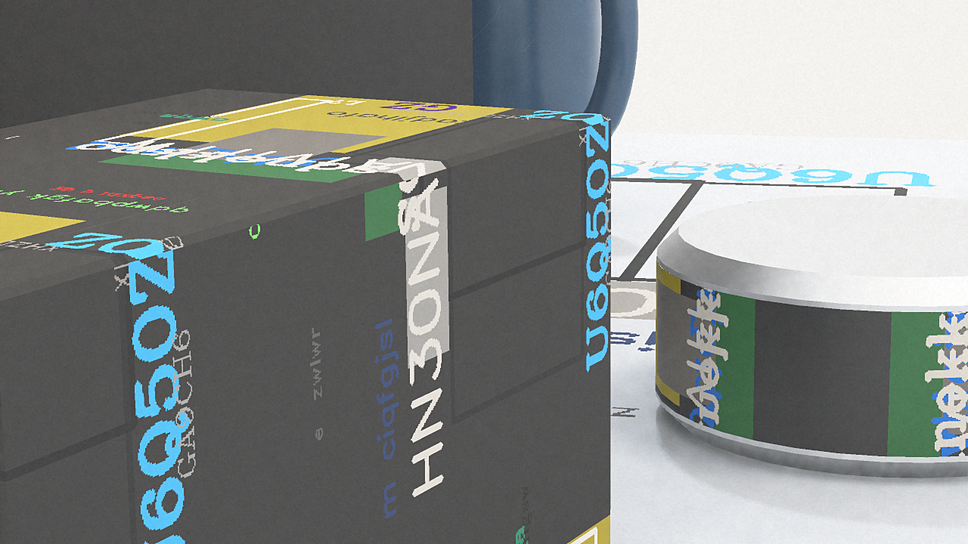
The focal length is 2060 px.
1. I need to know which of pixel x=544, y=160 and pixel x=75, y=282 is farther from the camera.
pixel x=544, y=160
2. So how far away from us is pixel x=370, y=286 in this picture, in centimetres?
about 22.7 centimeters
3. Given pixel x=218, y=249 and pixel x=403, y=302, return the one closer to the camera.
pixel x=218, y=249
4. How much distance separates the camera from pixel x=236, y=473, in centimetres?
about 20.8 centimeters
